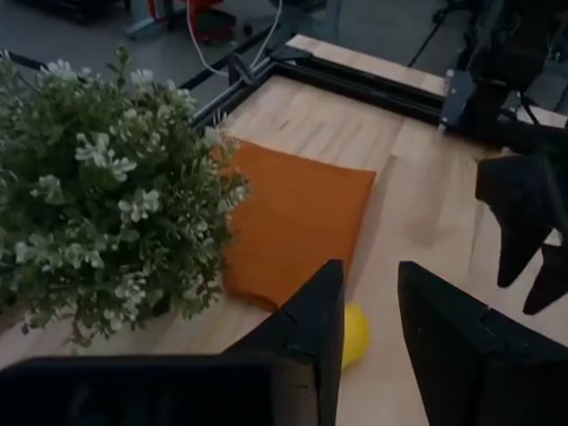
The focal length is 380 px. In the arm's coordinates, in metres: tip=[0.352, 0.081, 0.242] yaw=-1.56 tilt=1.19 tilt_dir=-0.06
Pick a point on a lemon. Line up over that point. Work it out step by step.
Lemon: pixel (354, 334)
Where the gripper would land: below the picture
Offset right in the picture ≈ 0.037 m
Offset up in the picture ≈ 0.109 m
Picture right, in the arm's axes = (cos(yaw), sin(yaw)) = (cos(-1.56), sin(-1.56)) = (0.011, -1.000)
Picture up, in the arm's axes = (-sin(yaw), cos(yaw)) = (1.000, 0.011)
Move = offset right × picture right + offset up × picture up = 0.037 × (0.011, -1.000) + 0.109 × (1.000, 0.011) = (0.109, -0.036) m
Target = tip + move = (0.352, 0.081) + (0.109, -0.036) = (0.461, 0.045) m
Distance to move = √(0.109² + (-0.036)²) = 0.115 m
Lined up before moving (within 0.02 m)? 0.115 ≥ 0.02, so no
